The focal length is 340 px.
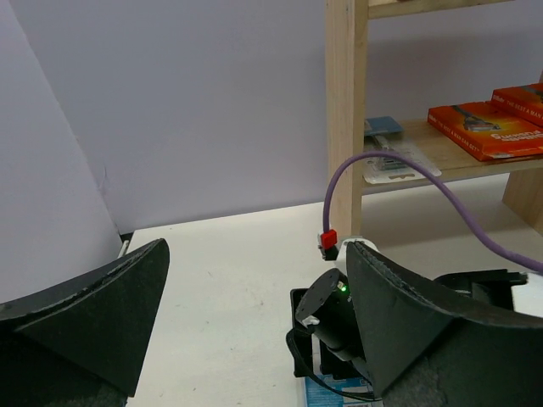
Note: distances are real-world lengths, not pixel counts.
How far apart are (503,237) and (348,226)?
34.1 cm

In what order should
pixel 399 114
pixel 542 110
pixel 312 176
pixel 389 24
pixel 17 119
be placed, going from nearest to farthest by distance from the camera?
1. pixel 542 110
2. pixel 17 119
3. pixel 389 24
4. pixel 399 114
5. pixel 312 176

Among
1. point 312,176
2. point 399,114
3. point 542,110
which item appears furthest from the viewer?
point 312,176

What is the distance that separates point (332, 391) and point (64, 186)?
1.858 ft

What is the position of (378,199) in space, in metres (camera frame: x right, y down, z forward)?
(0.257, -0.018, 0.786)

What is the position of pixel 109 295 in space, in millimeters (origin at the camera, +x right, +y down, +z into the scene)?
(-46, 25, 95)

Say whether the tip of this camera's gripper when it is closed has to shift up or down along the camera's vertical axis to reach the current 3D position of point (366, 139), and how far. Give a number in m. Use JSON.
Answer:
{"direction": "up", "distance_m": 0.133}

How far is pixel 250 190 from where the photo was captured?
0.78 meters

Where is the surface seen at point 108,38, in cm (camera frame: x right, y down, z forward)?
(-28.4, -29.7, 57.9)

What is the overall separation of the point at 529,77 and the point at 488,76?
90 millimetres

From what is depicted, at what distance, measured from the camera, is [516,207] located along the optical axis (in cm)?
68.9

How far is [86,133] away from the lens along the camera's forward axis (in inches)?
26.31

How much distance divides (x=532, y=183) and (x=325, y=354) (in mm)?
558

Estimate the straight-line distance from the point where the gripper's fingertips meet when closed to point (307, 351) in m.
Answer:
0.29

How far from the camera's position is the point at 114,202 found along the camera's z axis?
760 mm

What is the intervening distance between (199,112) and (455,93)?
52.7 centimetres

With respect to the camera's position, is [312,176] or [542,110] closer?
[542,110]

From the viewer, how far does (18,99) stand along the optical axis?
0.52 m

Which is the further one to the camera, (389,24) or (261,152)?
(261,152)

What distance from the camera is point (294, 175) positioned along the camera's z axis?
76.5 cm

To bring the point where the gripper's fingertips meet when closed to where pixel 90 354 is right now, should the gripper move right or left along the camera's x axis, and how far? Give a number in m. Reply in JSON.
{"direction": "left", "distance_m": 0.041}

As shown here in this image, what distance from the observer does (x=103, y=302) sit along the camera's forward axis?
0.299 ft

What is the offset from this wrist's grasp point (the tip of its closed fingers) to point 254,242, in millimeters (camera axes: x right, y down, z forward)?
(-27, 57, 563)

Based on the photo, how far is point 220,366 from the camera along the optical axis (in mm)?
487

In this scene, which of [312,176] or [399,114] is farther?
[312,176]

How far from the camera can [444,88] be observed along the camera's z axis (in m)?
0.68

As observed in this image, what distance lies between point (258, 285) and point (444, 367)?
56.0 centimetres
